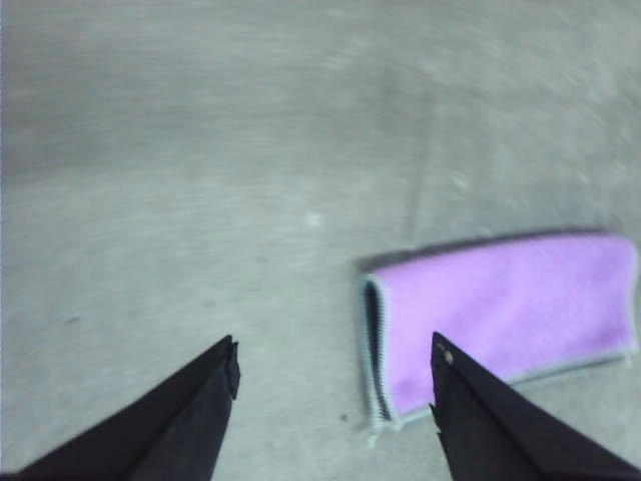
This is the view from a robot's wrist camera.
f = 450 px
- Check whether the distance from the camera to point (x=473, y=47) exceeds 20 centimetres.
- yes
- Quick one: depth of point (x=39, y=56)? Roughly is fine.
- I'd estimate 25 centimetres.
- I need to know which is nearer the camera, point (x=20, y=325) or point (x=509, y=99).
- Point (x=20, y=325), by the look of it.
- ok so point (x=558, y=267) and point (x=246, y=271), which one is further away from the camera in this shot
- My answer is point (x=558, y=267).
- Let me know the depth of point (x=566, y=279). Roughly is fine.
- Depth: 38 centimetres.
- Distance between point (x=473, y=47) and point (x=566, y=279) please
Roughly is fine.
- Just about 20 centimetres.
- Next, the distance between point (x=39, y=56) and point (x=558, y=267). Roughly is fine.
- Close to 39 centimetres.
